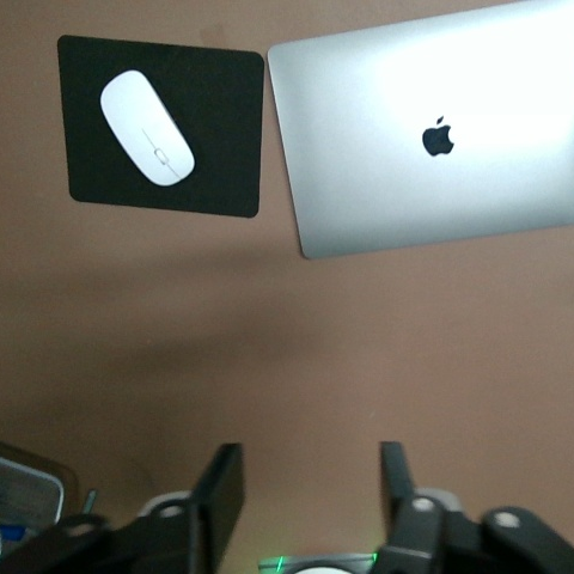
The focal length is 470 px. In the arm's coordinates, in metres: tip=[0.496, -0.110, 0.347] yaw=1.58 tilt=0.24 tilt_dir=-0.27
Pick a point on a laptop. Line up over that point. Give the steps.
Laptop: pixel (441, 128)
Where the gripper would land: (352, 248)
Error right in the image ~ 0.089 m
Error up in the image ~ 0.120 m
Image right, in the arm's axes = (cos(yaw), sin(yaw)) = (cos(1.58), sin(1.58)) = (-0.009, 1.000)
Image up, in the arm's axes = (-sin(yaw), cos(yaw)) = (-1.000, -0.009)
Move = error right * image right + error up * image up = 0.089 * (-0.009, 1.000) + 0.120 * (-1.000, -0.009) = (-0.121, 0.088) m
Goal = tip + move = (0.496, -0.110) + (-0.121, 0.088) = (0.375, -0.022) m
Length of the move = sqrt((-0.121)**2 + 0.088**2) = 0.150 m
Lined up to begin with (within 0.02 m)? 0.150 >= 0.02, so no
